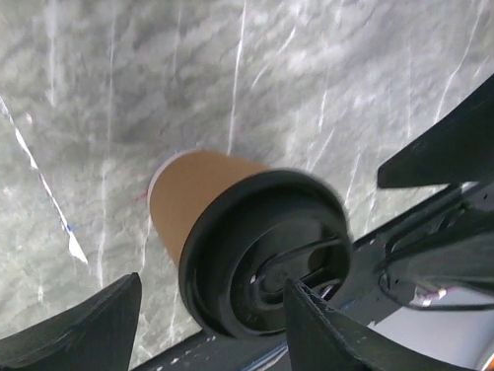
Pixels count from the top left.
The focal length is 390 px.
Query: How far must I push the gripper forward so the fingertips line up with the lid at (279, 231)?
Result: 0.9 inches
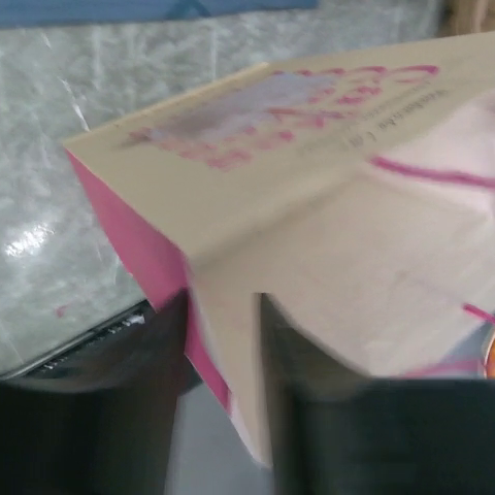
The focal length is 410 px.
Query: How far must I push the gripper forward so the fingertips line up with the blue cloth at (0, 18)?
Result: 9.1 inches
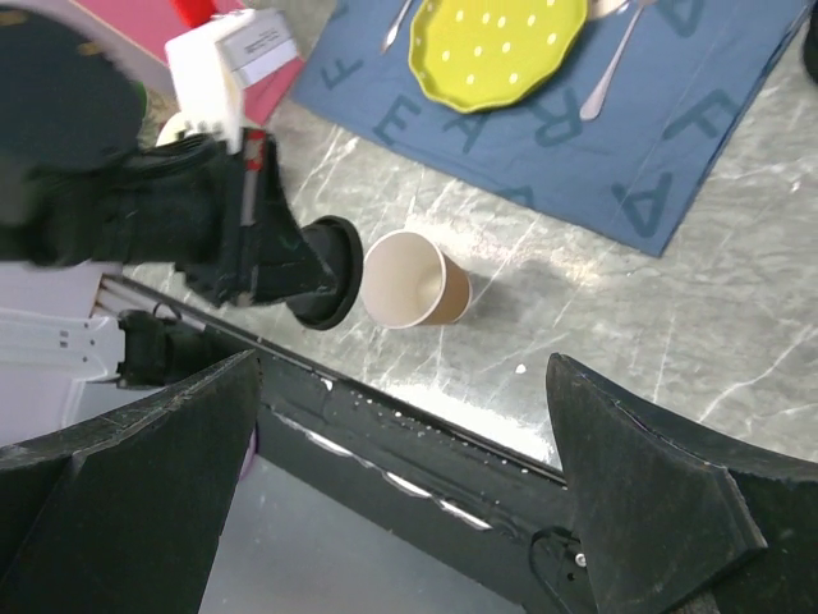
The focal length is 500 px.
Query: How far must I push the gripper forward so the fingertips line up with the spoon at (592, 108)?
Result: 14.3 inches
